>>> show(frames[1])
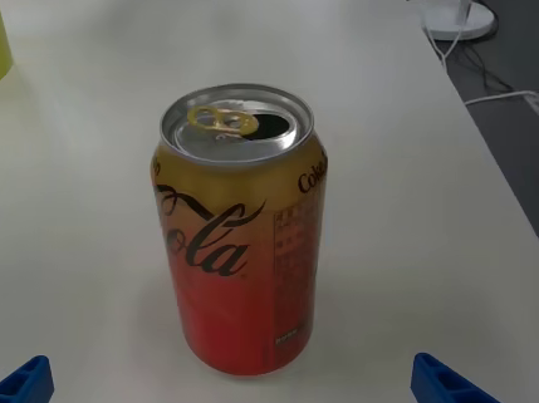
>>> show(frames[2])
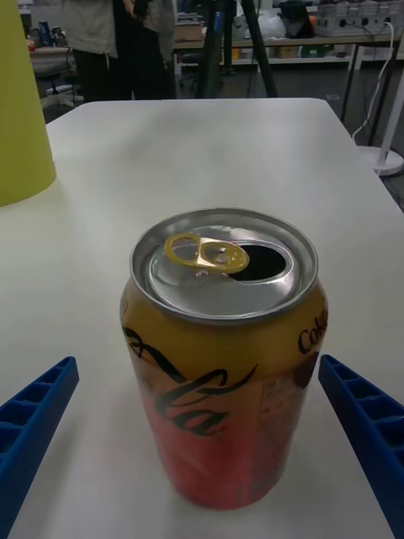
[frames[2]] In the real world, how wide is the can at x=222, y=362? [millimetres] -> 58mm
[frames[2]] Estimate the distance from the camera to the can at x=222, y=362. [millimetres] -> 83mm
